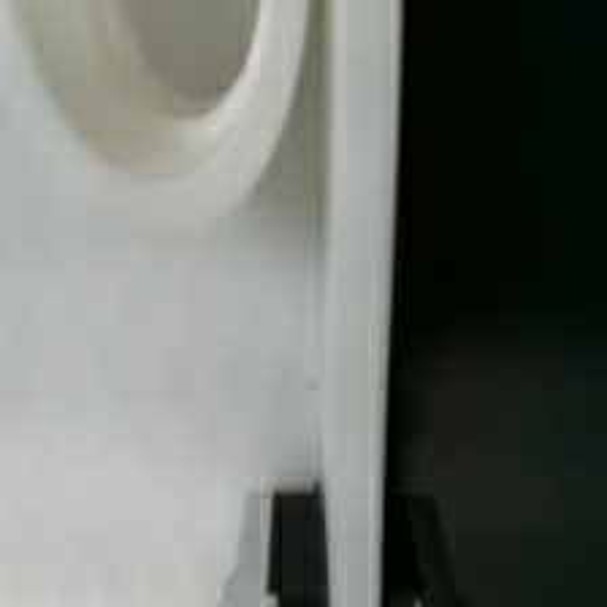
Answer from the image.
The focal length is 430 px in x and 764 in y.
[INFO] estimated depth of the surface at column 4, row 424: 0.109 m
